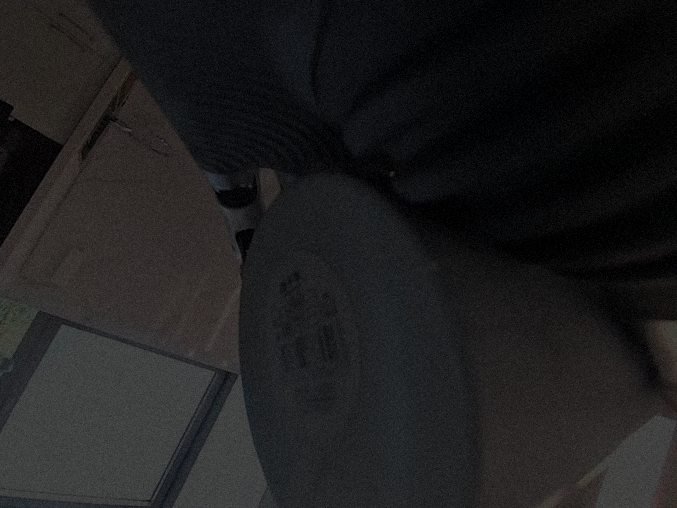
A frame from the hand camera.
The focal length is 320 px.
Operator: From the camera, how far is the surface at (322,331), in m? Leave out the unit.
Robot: 0.077
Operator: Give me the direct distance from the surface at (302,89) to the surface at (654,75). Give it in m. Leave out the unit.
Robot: 0.056
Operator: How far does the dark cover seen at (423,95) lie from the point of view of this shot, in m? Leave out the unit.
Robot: 0.052
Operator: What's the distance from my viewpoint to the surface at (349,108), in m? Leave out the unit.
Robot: 0.061
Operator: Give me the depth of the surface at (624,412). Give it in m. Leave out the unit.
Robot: 0.066
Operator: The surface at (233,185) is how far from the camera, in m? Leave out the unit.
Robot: 0.106
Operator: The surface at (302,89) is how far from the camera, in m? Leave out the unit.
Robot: 0.063
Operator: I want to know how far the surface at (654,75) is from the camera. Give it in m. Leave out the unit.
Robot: 0.043
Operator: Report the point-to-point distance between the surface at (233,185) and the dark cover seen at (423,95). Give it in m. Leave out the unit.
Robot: 0.073
